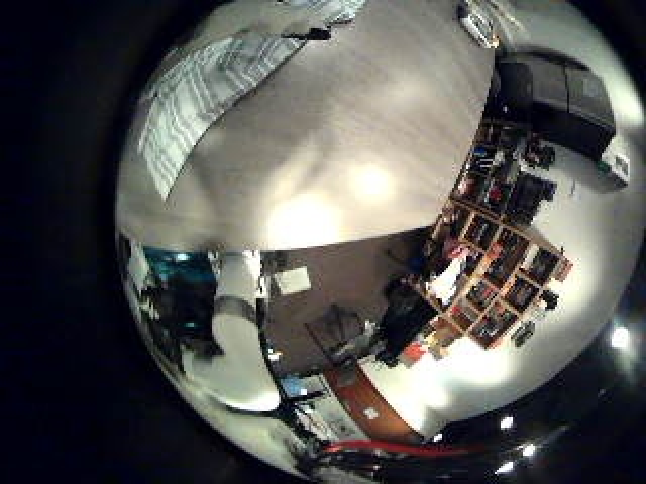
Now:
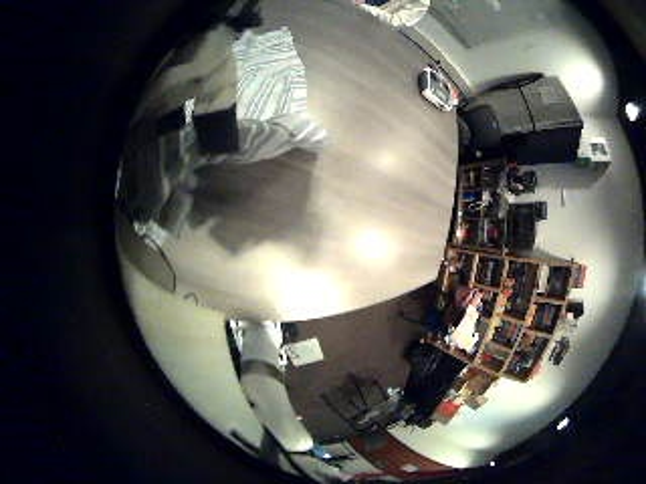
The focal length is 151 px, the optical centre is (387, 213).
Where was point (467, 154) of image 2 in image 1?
[493, 106]
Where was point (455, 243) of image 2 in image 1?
[455, 194]
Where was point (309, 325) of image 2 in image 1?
[299, 254]
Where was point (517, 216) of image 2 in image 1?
[524, 187]
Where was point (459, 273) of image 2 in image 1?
[452, 225]
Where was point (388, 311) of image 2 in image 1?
[377, 247]
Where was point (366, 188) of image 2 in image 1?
[375, 98]
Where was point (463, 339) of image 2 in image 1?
[441, 289]
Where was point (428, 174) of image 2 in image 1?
[453, 105]
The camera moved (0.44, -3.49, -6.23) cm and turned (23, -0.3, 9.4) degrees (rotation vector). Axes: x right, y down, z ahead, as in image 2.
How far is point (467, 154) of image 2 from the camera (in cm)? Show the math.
Match in image 1: (493, 106)
Lens distortion: too large to triangulate
Depth by eye ≈ 209.9 cm
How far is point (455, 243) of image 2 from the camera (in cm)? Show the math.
Match in image 1: (455, 194)
Lens distortion: small
Corrected for the turn = (455, 194) rotated by (-23, 0.3, -9.4) degrees = (458, 244)
Disparity in x = 458 − 455 = 3 px, too small to triangulate
Depth by eye ≈ 195.2 cm
